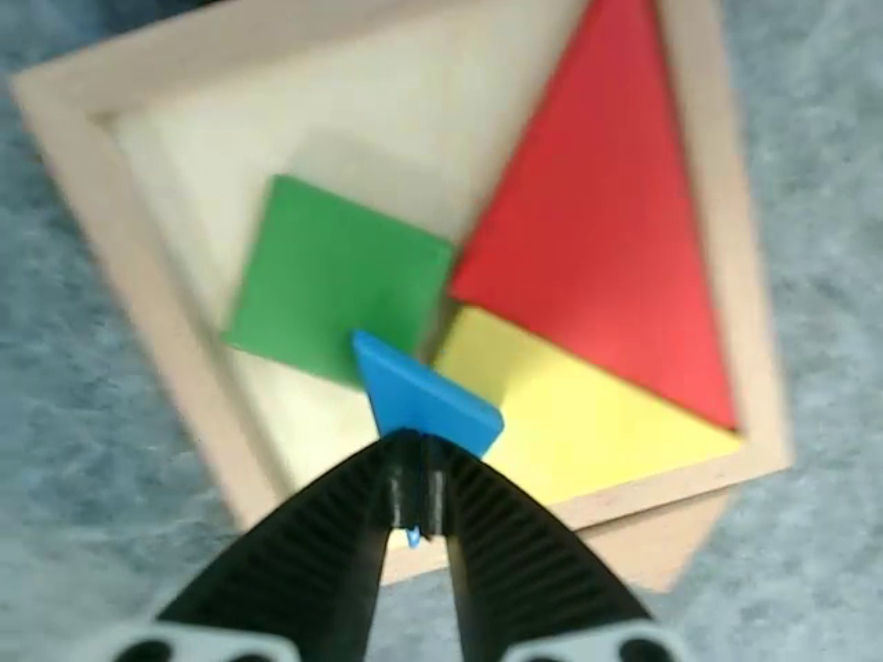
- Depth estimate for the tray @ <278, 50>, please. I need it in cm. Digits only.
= 10.6
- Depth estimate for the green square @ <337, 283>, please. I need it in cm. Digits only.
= 11.8
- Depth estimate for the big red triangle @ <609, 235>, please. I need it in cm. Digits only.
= 12.0
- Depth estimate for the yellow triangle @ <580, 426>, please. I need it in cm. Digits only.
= 13.2
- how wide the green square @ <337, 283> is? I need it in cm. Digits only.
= 3.6
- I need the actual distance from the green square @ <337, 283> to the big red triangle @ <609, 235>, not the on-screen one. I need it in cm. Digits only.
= 5.3
